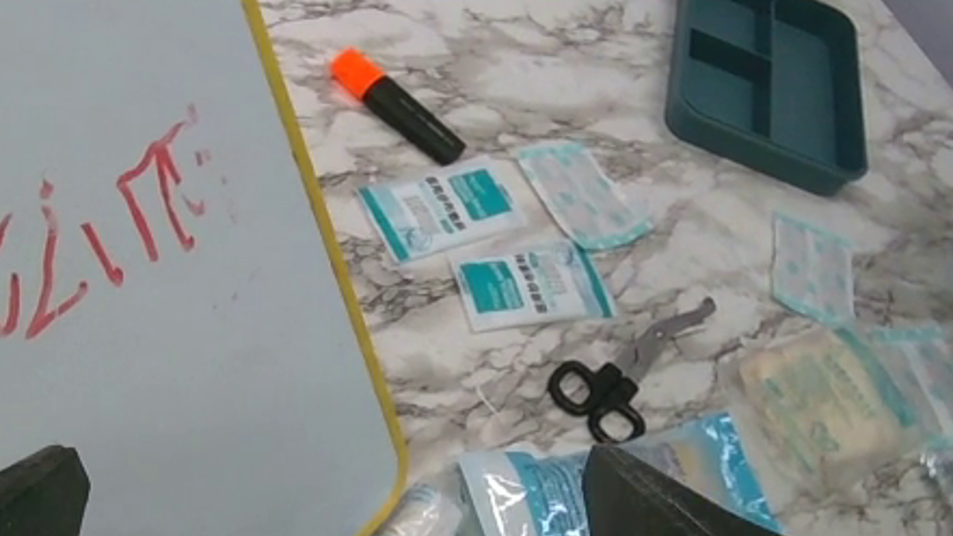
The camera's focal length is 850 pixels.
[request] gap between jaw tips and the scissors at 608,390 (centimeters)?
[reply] 37.6 cm
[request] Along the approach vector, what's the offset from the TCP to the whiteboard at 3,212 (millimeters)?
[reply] 105 mm
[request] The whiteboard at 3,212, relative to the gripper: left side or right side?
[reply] Left
